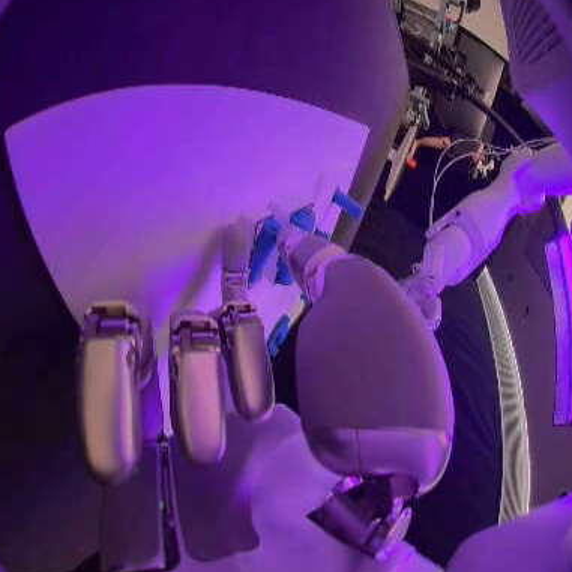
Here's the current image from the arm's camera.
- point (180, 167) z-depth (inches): 3.2
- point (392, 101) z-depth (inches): 13.6
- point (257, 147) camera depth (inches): 4.7
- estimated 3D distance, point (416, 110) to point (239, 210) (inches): 62.0
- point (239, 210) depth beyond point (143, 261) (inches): 1.9
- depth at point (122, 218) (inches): 2.7
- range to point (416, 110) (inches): 40.4
